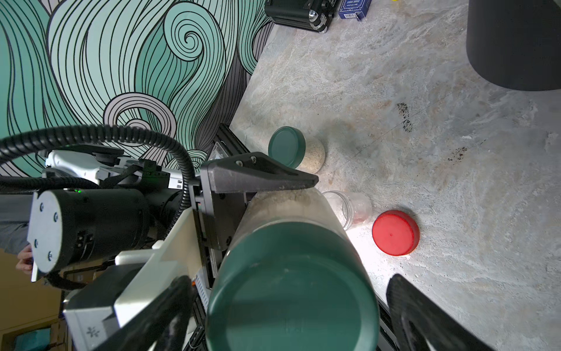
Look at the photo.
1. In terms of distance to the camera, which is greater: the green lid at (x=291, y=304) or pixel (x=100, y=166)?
It would be pixel (x=100, y=166).
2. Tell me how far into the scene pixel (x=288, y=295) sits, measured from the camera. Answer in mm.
I'd estimate 77 mm.
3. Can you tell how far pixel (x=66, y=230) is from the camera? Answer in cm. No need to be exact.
Looks like 14 cm.
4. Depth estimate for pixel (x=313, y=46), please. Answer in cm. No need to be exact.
Roughly 50 cm from the viewpoint.
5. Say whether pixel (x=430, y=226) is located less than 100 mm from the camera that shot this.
nope
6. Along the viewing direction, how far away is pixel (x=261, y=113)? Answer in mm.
I'd say 605 mm.
